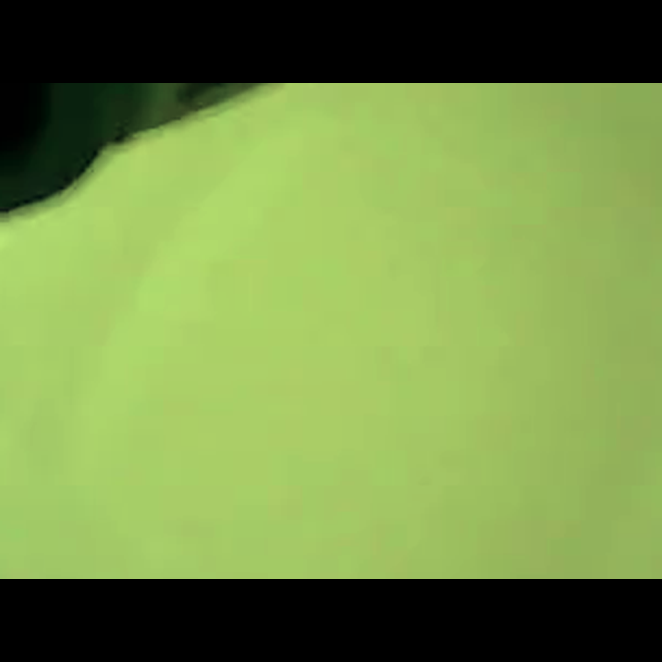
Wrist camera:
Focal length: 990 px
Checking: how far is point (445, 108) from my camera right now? 8.1 inches
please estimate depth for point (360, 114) 8.1 inches
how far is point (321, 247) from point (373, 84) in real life 1.4 inches
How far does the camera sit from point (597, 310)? 8.4 inches
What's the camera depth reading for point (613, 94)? 8.0 inches
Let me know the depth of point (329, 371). 8.6 inches
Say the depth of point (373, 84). 8.0 inches
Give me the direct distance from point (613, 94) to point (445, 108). 1.3 inches
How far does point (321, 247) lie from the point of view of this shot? 8.4 inches
